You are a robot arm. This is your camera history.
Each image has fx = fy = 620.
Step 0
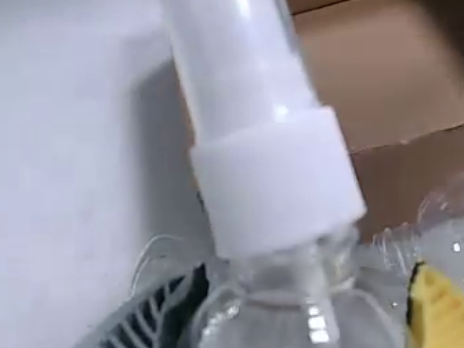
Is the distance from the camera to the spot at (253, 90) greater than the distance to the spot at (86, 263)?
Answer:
no
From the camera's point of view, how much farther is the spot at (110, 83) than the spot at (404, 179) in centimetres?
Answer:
roughly 13.3 centimetres
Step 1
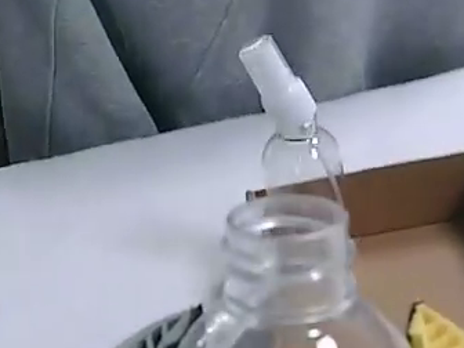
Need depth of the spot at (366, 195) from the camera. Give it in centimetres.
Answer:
roughly 38.8 centimetres
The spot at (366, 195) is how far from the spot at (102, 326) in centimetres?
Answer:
roughly 18.7 centimetres
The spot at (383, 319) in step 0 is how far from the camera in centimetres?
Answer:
roughly 13.0 centimetres
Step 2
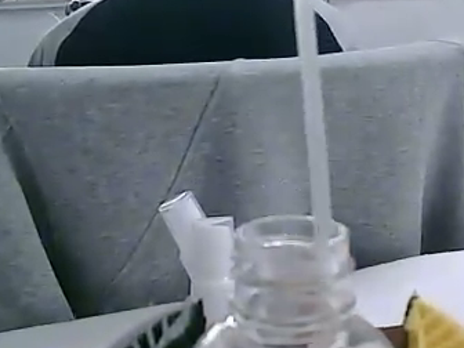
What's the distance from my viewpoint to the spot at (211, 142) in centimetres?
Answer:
roughly 50.5 centimetres
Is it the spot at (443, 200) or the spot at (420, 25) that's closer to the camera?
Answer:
the spot at (443, 200)
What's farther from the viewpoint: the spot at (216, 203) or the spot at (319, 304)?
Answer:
the spot at (216, 203)
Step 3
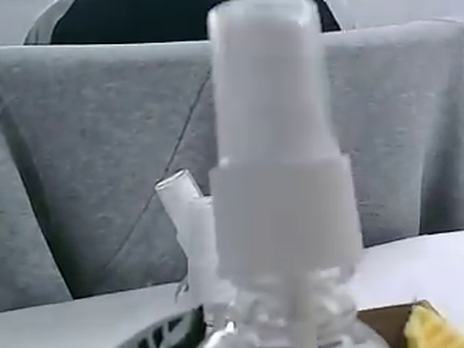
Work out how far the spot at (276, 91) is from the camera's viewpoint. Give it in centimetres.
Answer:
roughly 12.4 centimetres
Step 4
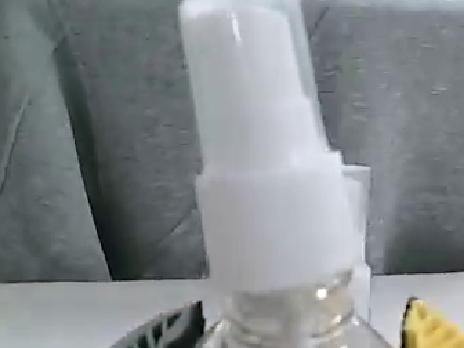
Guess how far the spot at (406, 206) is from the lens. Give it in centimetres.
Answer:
roughly 44.0 centimetres
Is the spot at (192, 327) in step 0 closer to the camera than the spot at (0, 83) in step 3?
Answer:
yes
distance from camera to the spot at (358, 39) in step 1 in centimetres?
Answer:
roughly 55.1 centimetres
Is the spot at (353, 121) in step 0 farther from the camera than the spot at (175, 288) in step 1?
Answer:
no
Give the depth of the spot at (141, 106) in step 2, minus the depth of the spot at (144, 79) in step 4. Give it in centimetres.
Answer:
8.2 centimetres
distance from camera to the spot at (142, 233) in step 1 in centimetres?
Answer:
roughly 46.3 centimetres
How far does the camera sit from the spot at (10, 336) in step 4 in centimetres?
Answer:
roughly 35.7 centimetres
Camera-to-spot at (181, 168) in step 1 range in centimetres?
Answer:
roughly 51.8 centimetres
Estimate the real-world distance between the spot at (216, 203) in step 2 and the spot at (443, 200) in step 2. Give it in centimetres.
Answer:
roughly 21.8 centimetres
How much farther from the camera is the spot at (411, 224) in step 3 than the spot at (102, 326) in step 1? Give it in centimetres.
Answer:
18.1 centimetres
